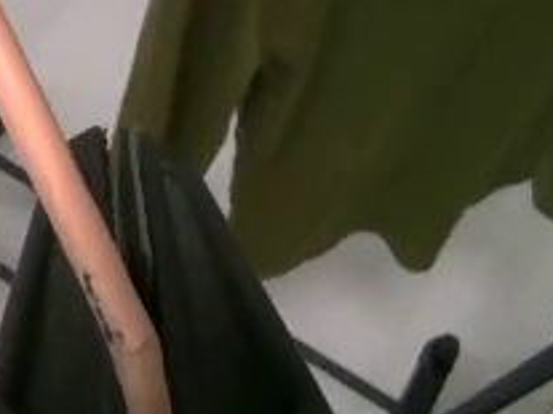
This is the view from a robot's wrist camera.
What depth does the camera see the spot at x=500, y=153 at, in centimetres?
Along the camera's viewing axis, the spot at x=500, y=153 is 75.0 centimetres out.
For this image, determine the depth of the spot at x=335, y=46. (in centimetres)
The spot at x=335, y=46 has a depth from the camera of 57.8 centimetres.
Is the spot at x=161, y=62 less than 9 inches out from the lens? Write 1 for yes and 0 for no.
0
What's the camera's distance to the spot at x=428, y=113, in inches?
The spot at x=428, y=113 is at a depth of 26.6 inches.
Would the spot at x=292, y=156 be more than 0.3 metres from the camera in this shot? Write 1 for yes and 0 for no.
1
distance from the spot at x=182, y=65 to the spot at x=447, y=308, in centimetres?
The Euclidean distance from the spot at x=182, y=65 to the spot at x=447, y=308 measures 88.8 centimetres.
